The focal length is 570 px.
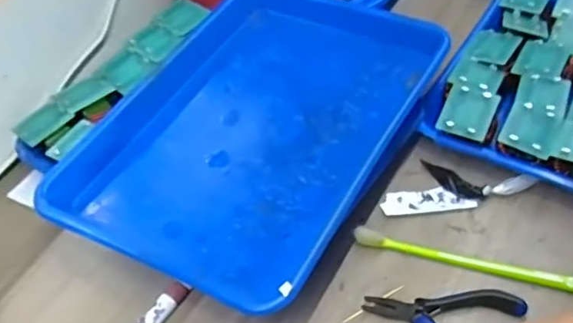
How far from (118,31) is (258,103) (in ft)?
0.69

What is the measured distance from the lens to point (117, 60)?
2.073ft

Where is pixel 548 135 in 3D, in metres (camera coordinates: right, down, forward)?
(0.224, -0.024, 0.466)

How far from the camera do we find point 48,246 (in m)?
0.57

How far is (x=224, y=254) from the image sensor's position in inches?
18.71

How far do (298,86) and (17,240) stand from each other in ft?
0.97

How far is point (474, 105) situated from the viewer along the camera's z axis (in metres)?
0.50

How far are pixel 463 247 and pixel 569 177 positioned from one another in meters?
0.11

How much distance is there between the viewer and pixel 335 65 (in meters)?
0.60

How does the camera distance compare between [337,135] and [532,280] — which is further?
[337,135]

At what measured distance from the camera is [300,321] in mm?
456

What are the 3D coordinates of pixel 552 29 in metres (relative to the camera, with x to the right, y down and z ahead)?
(0.269, -0.134, 0.559)

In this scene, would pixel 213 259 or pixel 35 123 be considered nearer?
pixel 213 259

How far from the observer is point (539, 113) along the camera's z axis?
1.573 ft

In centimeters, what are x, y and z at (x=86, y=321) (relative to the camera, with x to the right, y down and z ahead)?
(-16.6, 13.8, 51.5)

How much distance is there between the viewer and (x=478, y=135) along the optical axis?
488mm

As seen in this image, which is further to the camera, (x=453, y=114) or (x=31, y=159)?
(x=31, y=159)

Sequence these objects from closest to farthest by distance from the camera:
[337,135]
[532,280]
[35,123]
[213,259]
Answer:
[532,280], [213,259], [337,135], [35,123]

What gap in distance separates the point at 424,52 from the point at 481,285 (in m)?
0.24

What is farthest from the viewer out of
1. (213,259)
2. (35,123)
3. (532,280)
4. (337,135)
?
(35,123)

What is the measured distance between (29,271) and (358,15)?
15.83 inches

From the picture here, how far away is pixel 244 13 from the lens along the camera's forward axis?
650mm

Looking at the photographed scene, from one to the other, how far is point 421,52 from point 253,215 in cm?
23.0
